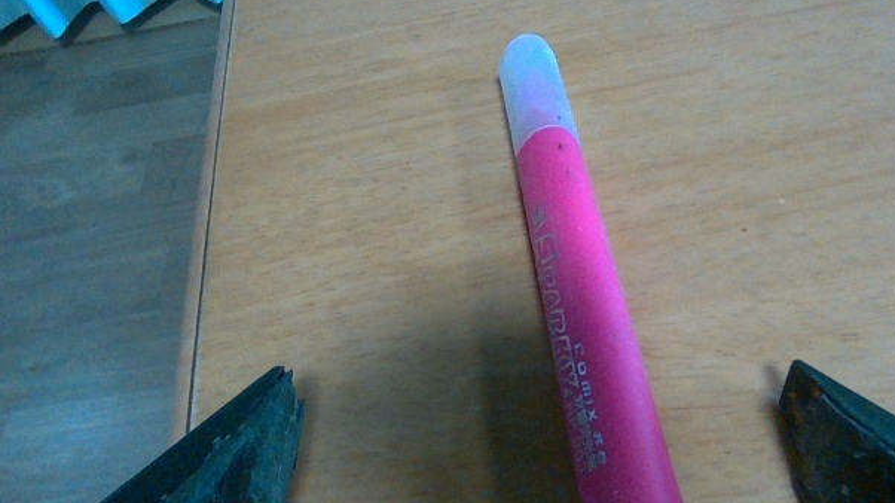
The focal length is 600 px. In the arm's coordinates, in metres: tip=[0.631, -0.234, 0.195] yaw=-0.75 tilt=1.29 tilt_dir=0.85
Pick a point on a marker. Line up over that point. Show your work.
Marker: pixel (593, 340)
Where the gripper would land: (527, 429)
Gap right in the picture ≈ 0.012 m
Gap up in the picture ≈ 0.008 m
Picture right, in the arm's axes = (cos(yaw), sin(yaw)) = (cos(-0.75), sin(-0.75)) = (0.732, -0.682)
Picture up, in the arm's axes = (-sin(yaw), cos(yaw)) = (0.682, 0.732)
Move = gap right · picture right + gap up · picture up = 0.012 · (0.732, -0.682) + 0.008 · (0.682, 0.732) = (0.014, -0.002) m
Goal = tip + move = (0.631, -0.234) + (0.014, -0.002) = (0.645, -0.236) m
Distance to move = √(0.014² + (-0.002)²) = 0.014 m
Already lined up (within 0.02 m)? 0.014 < 0.02, so yes
